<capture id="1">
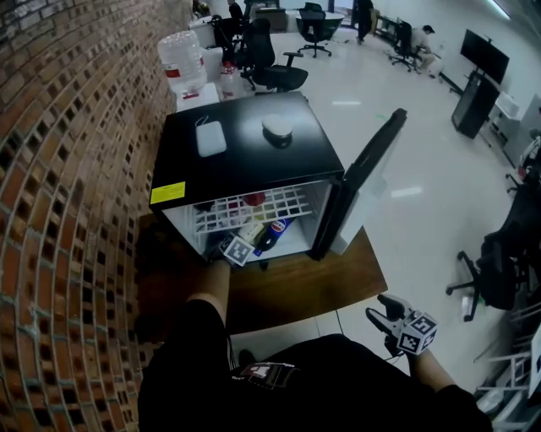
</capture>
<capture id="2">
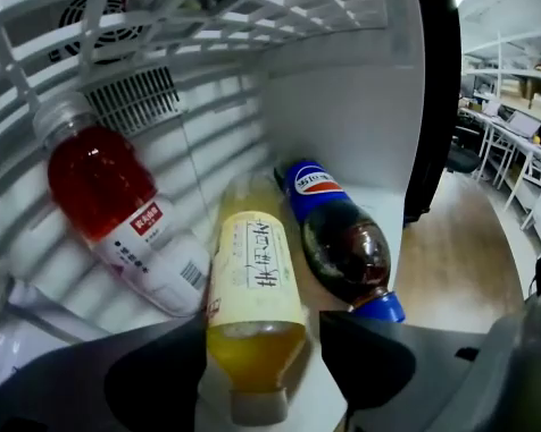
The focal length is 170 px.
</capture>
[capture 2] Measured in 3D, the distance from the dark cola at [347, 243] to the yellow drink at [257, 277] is 61 millimeters.
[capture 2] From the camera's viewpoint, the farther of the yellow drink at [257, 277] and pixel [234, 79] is pixel [234, 79].
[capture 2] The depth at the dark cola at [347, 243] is 106 millimeters.
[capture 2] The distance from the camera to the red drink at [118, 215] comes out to 71 millimeters.
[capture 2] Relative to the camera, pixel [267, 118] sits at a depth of 245 millimeters.
